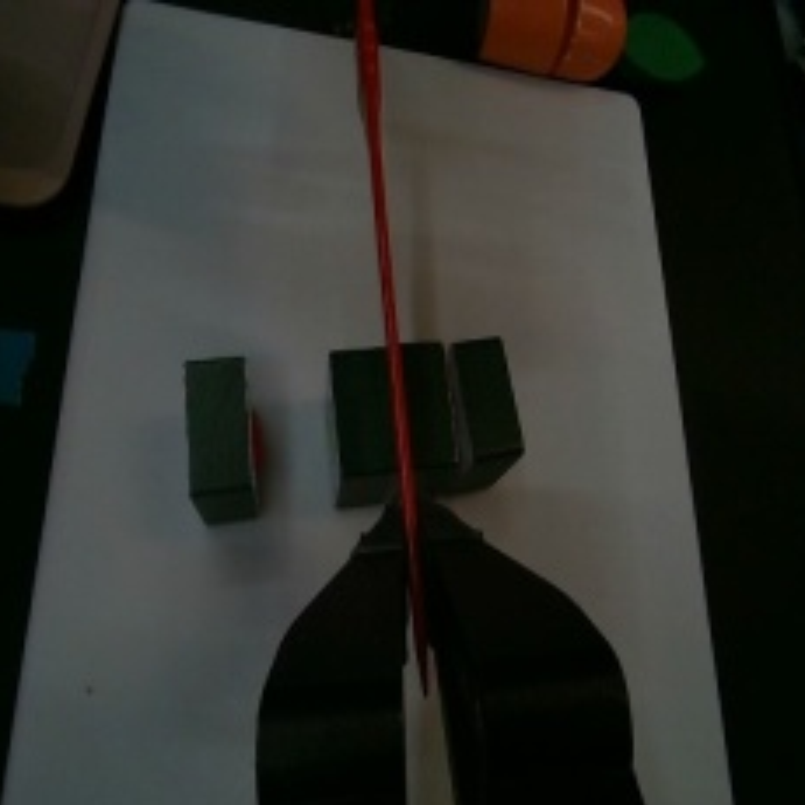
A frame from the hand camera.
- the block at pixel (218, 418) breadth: 0.7 inches
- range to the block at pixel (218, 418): 6.6 inches
